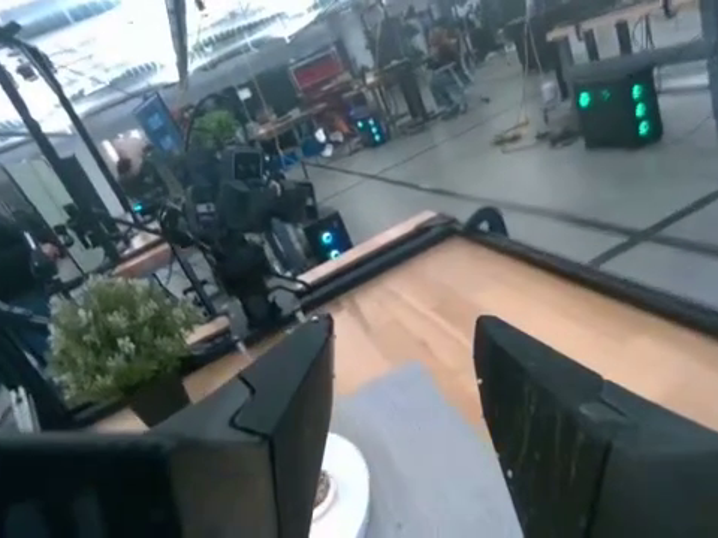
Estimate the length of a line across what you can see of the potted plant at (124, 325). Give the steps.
Actual span ≈ 14.7 cm
Endpoints: (114, 397), (131, 280)
Span in pixels = sqrt((131 - 114)^2 + (397 - 280)^2) = 118 px
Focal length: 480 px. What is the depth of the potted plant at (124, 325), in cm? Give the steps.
Distance from the camera = focal length * actual span / span in pixels = 480 * 14.7 / 118 = 59.8 cm
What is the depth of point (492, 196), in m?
3.49
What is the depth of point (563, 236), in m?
2.57
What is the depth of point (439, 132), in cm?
524.3
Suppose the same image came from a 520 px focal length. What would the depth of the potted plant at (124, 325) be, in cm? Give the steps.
Distance from the camera = focal length * actual span / span in pixels = 520 * 14.7 / 118 = 64.8 cm
